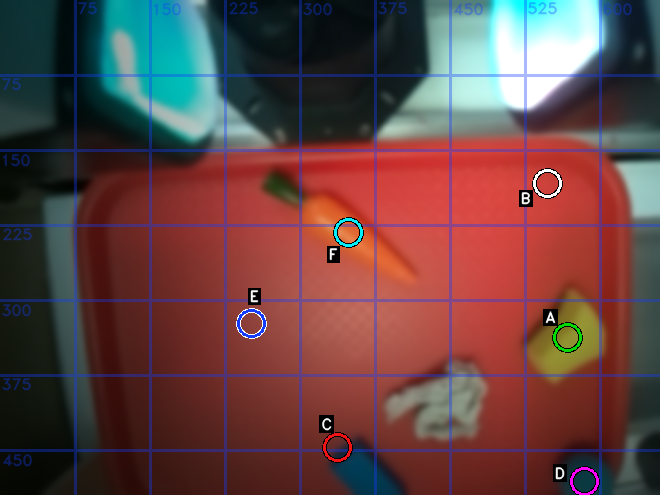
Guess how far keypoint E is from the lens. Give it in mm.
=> 299 mm
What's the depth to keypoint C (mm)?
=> 301 mm
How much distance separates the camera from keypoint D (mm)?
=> 260 mm
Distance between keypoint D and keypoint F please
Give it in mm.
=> 256 mm
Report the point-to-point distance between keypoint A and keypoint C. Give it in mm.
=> 191 mm
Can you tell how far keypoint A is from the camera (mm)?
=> 254 mm
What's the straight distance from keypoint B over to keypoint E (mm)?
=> 248 mm
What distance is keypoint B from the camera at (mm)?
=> 276 mm
